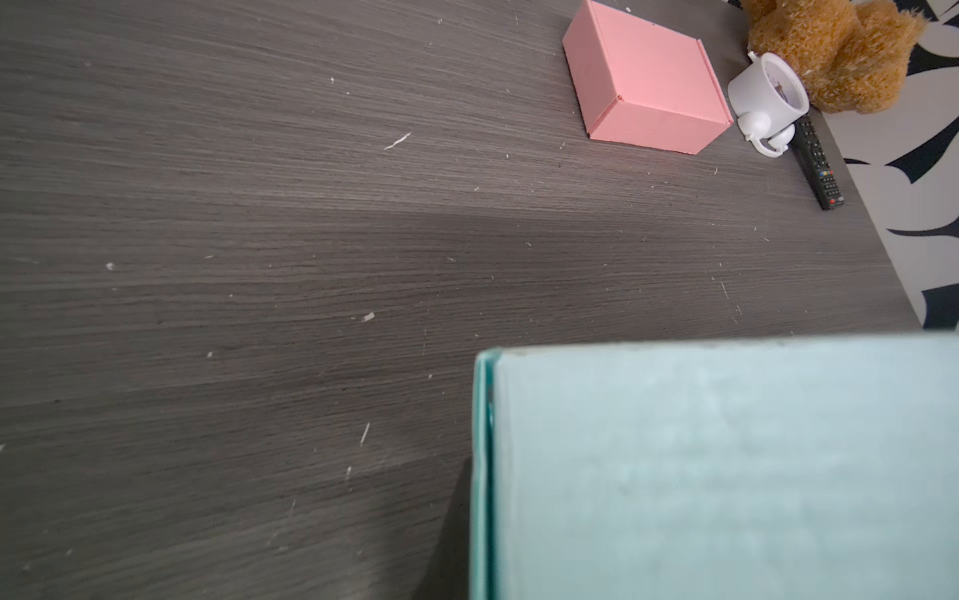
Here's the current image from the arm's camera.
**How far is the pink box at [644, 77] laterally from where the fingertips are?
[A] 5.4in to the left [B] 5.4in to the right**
[B]

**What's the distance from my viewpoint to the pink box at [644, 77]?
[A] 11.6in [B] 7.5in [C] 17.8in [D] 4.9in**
[A]

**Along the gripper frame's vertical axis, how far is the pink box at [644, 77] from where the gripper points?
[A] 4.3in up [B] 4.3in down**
[A]

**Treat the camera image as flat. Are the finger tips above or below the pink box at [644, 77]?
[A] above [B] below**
[B]

